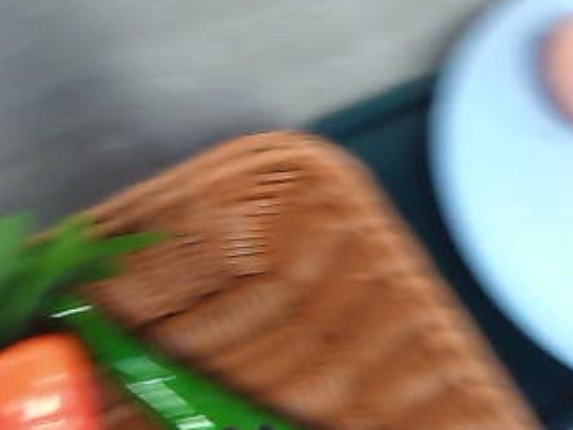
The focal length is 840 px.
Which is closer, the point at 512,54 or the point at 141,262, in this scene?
the point at 141,262

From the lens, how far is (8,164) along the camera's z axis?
36.6 centimetres

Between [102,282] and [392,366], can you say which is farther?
[392,366]

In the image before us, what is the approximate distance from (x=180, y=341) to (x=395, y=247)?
0.095 meters

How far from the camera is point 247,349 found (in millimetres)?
339

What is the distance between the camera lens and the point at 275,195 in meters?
0.321

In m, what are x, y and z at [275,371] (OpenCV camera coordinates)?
(-0.004, 0.063, 0.336)

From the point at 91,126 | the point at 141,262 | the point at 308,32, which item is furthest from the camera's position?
the point at 308,32

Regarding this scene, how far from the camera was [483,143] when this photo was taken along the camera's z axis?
1.249ft

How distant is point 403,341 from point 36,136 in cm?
18.5

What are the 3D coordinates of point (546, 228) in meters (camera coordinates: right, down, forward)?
(0.115, 0.006, 0.379)

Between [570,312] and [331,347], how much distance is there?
107mm

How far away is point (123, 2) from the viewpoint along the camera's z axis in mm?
400

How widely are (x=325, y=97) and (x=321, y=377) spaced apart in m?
0.133

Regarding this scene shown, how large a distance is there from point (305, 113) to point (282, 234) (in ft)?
0.257

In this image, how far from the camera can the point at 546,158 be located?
0.391 meters

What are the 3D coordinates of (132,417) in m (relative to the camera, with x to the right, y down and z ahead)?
(-0.059, 0.078, 0.318)

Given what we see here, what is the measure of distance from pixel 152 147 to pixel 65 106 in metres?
0.044

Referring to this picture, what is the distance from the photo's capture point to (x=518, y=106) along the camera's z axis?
0.396m

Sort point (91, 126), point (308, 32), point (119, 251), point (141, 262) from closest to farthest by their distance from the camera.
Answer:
point (119, 251)
point (141, 262)
point (91, 126)
point (308, 32)

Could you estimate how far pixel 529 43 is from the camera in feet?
1.330

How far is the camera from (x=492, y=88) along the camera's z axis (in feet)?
1.285

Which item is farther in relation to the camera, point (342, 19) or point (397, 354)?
point (342, 19)
